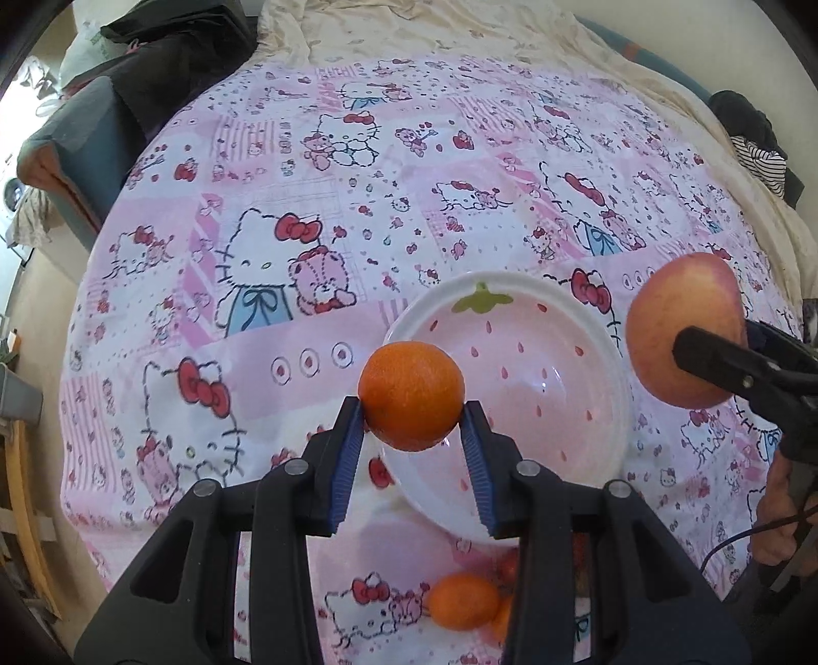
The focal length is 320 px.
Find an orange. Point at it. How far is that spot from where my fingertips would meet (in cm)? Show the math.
Where the fingertips would meet: pixel (410, 410), depth ≈ 13.1 cm
Orange: pixel (410, 386), depth ≈ 10.8 cm
Forward = object depth - fingertip depth = 10.8 - 13.1 = -2.3 cm
Right of the fingertips ≈ 0.0 cm
Down from the fingertips ≈ -1.5 cm
Straight-line distance = √(forward² + right² + down²) = √((-2.3)² + 0.0² + (-1.5)²) = 2.7 cm
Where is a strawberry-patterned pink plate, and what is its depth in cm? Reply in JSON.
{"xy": [543, 370], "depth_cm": 23.3}
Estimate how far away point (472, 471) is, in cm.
9.2
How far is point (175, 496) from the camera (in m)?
0.151
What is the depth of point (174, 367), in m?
0.174
